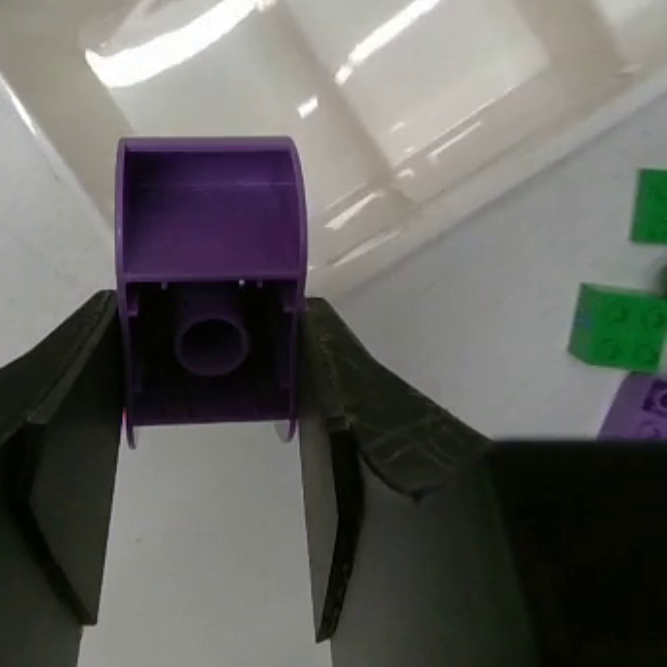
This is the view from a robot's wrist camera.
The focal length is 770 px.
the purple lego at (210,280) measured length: 53 millimeters
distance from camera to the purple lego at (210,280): 133 millimeters
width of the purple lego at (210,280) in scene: 33 millimeters
